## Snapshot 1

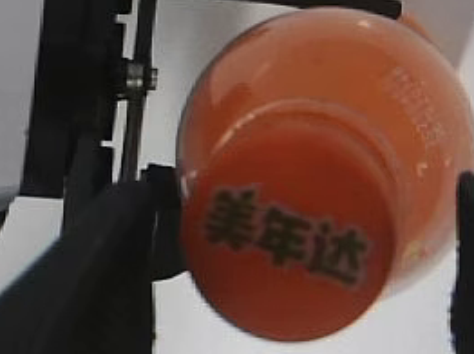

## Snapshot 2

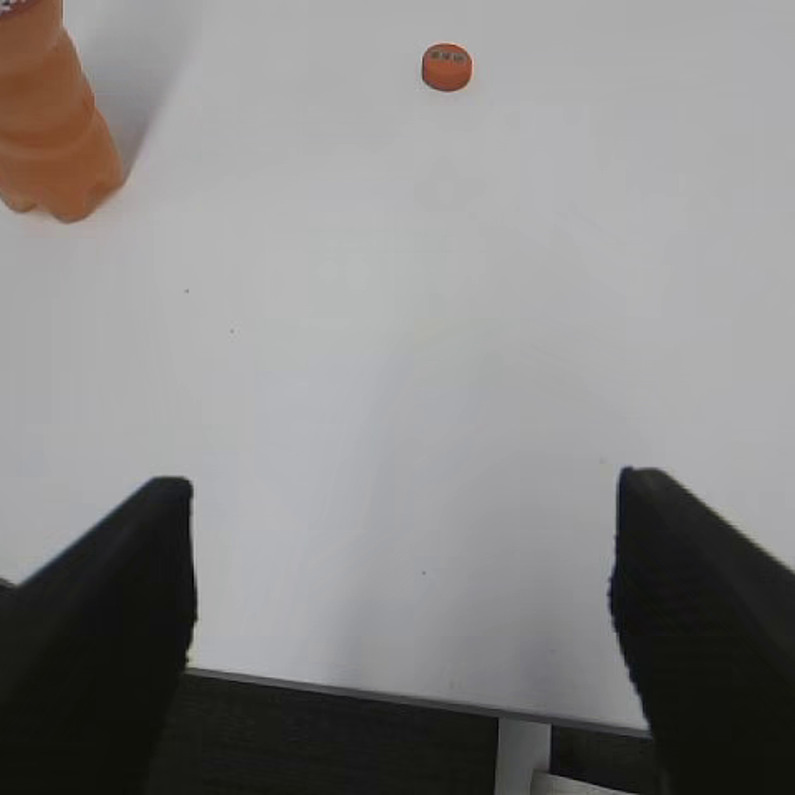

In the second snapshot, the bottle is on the left.
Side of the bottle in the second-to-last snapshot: right.
